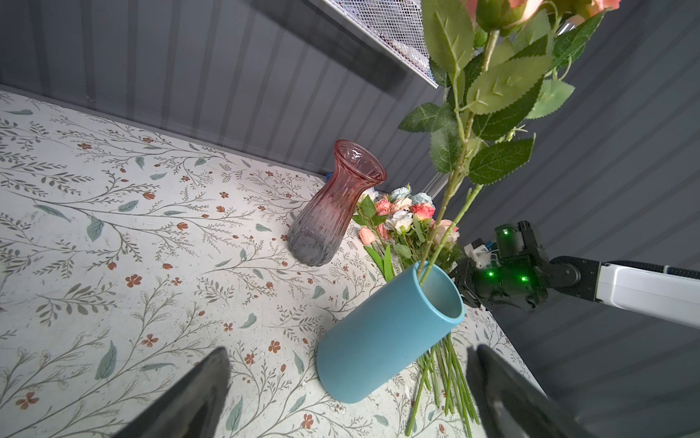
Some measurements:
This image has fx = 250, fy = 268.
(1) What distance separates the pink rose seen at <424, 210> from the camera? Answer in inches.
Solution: 26.4 inches.
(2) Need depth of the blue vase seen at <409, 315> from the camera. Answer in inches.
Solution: 9.9 inches.
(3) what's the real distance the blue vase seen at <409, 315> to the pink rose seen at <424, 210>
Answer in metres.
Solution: 0.457 metres.
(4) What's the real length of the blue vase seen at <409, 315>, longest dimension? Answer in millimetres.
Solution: 218 millimetres.
